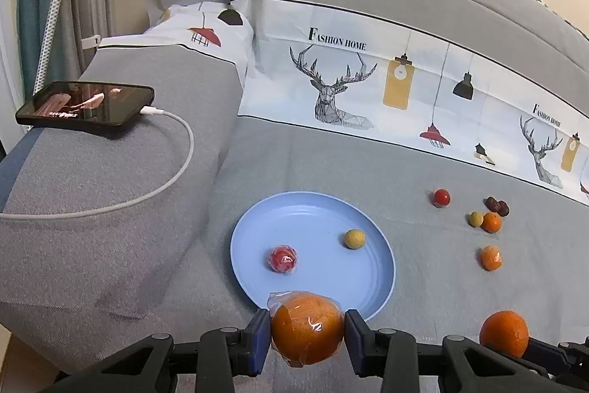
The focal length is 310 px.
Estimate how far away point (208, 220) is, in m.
0.39
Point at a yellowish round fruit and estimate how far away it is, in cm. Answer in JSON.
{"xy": [355, 238], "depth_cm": 40.0}
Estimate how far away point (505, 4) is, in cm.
47.4
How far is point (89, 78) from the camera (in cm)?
28.7
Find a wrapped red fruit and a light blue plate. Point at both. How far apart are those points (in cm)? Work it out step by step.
Wrapped red fruit: pixel (283, 258), depth ≈ 35.3 cm
Light blue plate: pixel (319, 267), depth ≈ 38.2 cm
Offset across the image ≈ 4.3 cm
Depth offset = 38.2 − 35.3 = 2.9 cm
Distance = √(offset across the image² + depth offset²) = √(4.3² + 2.9²) = 5.2 cm
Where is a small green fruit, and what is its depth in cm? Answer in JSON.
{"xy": [475, 218], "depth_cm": 49.4}
